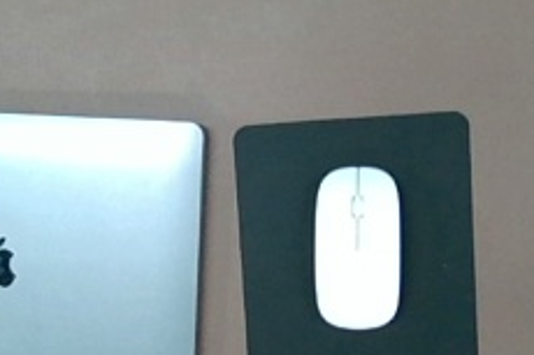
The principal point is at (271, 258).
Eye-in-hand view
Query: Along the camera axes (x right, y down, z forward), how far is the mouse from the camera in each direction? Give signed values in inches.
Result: 2.2, -1.6, 24.3
